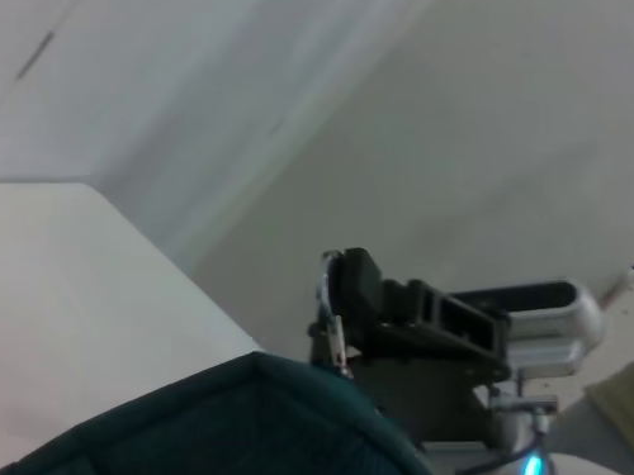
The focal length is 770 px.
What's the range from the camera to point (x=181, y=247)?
about 138.5 centimeters
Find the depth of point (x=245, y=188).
about 141.4 centimeters
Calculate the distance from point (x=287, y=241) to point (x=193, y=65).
about 81.7 centimeters
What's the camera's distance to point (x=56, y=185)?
about 74.6 centimeters
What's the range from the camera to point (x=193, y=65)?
about 79.0 centimeters
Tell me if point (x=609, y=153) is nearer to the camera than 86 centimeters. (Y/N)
N
